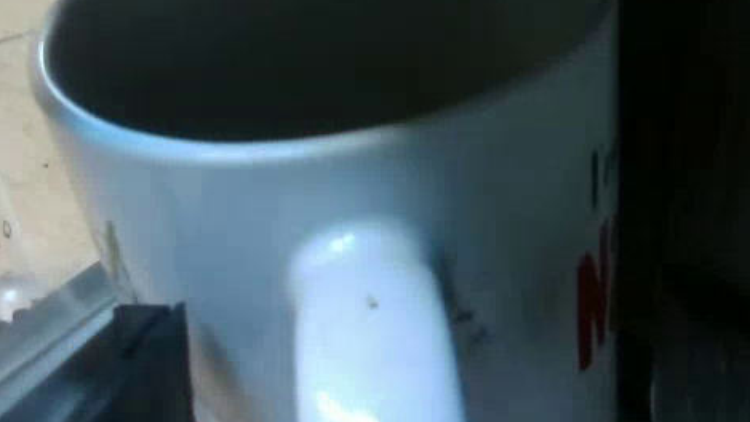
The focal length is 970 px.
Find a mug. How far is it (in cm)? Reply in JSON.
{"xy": [215, 214], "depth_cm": 11.2}
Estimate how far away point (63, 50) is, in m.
0.12
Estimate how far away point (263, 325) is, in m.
0.12
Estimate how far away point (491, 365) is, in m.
0.13
